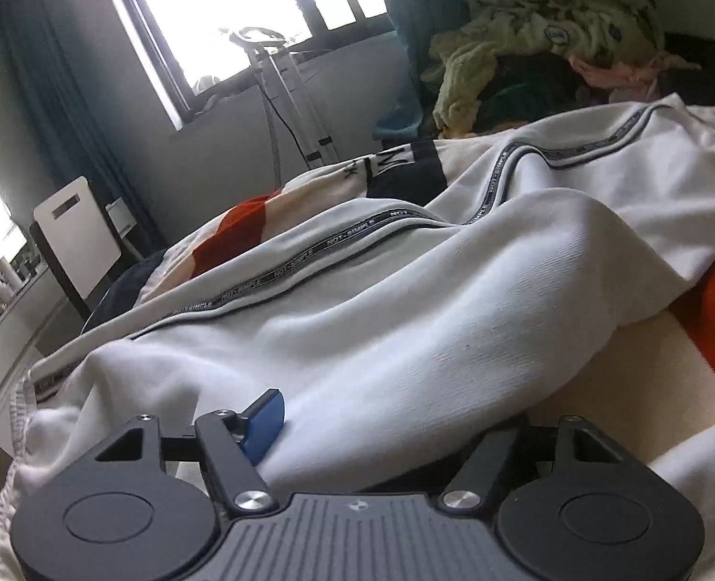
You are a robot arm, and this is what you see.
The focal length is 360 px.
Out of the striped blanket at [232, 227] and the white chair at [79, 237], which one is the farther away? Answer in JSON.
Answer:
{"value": "white chair"}
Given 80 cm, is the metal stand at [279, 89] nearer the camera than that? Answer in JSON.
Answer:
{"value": false}
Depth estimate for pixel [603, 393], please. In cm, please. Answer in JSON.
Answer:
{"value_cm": 13.8}
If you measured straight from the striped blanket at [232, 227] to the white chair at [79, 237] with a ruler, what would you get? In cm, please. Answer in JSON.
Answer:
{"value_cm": 96.5}
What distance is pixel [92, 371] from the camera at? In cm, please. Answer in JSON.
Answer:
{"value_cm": 24.0}
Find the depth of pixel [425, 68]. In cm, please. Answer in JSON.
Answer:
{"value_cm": 112.6}
